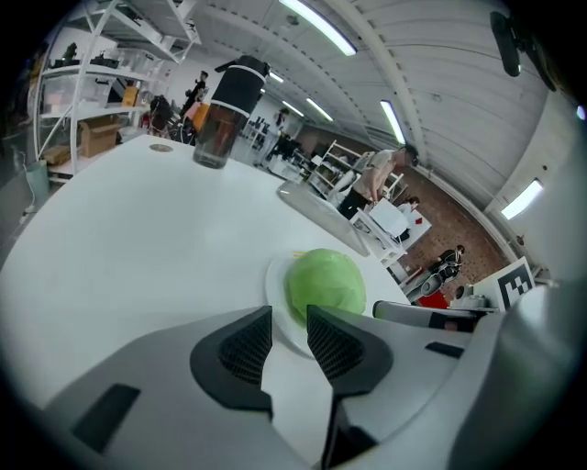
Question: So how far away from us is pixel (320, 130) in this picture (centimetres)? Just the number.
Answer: 547.8

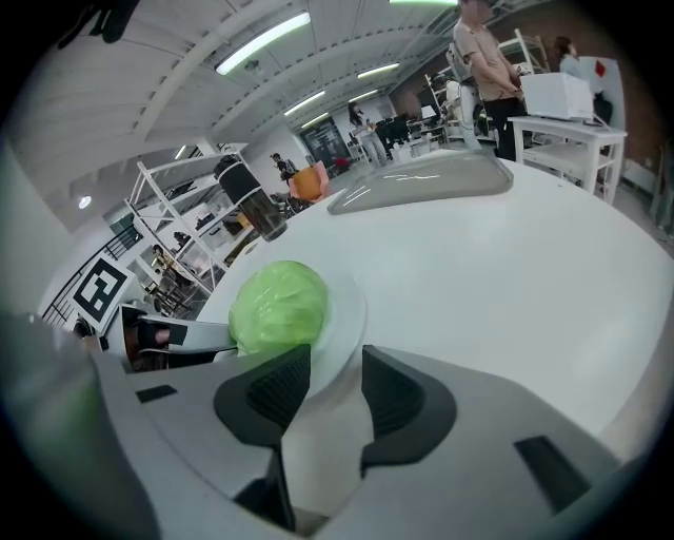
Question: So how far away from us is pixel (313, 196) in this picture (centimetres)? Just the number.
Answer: 227.3

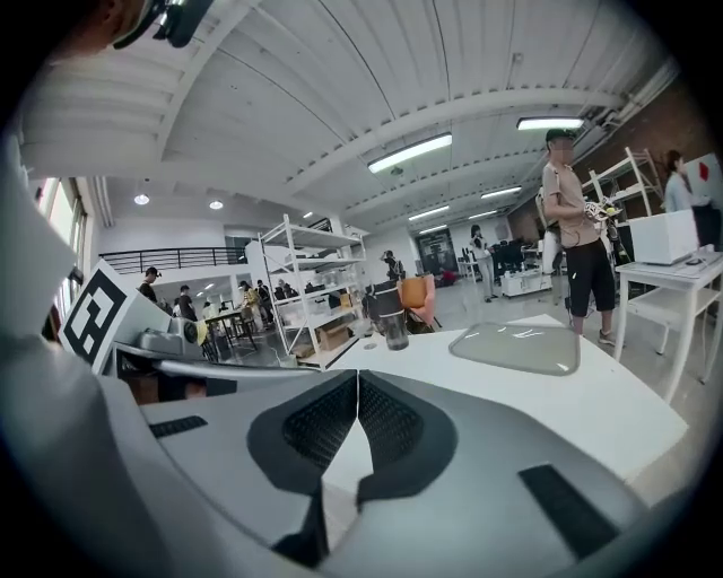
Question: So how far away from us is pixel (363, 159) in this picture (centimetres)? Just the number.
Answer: 241.5

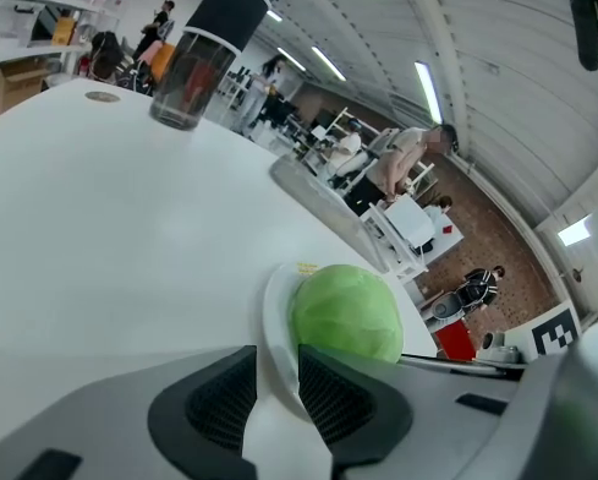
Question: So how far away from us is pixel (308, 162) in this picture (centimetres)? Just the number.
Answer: 513.6

